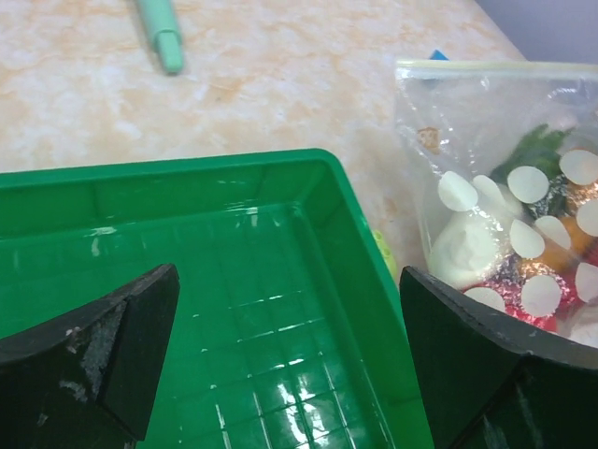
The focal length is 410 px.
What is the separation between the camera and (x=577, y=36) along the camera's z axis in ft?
2.169

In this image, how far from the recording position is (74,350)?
0.077 meters

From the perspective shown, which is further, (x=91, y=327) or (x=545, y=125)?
(x=545, y=125)

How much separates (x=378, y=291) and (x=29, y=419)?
249mm

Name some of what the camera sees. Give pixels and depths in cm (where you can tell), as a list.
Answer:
- white radish (466, 245): 29.5 cm
- zipper (519, 68)

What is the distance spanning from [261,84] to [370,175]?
15.4 cm

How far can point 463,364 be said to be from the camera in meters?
0.095

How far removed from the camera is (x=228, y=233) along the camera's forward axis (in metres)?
0.332

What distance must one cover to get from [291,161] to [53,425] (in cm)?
26.2

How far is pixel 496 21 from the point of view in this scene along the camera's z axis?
2.505ft

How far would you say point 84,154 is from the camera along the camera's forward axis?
32.8 centimetres

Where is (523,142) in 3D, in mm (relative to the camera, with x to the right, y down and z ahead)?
(188, -68, 341)

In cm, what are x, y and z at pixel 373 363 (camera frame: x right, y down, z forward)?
(5.5, 10.4, 30.4)

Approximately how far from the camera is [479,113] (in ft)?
1.121

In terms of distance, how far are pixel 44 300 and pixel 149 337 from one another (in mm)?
192

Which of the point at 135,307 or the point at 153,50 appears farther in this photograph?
the point at 153,50

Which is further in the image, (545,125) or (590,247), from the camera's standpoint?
(545,125)

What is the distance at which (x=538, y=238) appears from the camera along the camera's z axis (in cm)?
30.5
